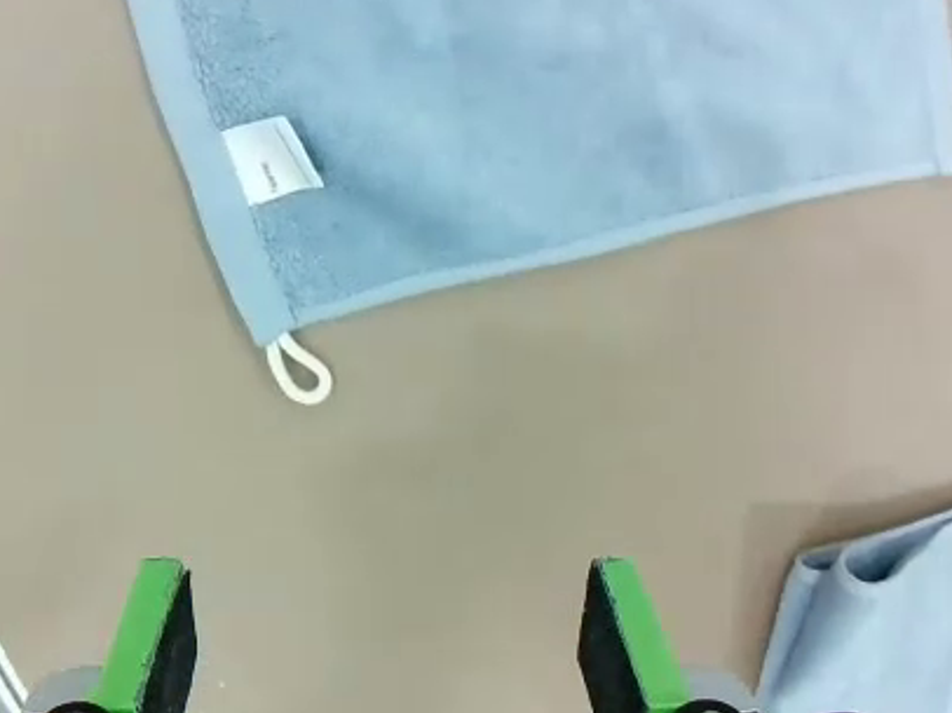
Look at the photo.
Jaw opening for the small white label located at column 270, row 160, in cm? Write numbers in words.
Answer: three centimetres
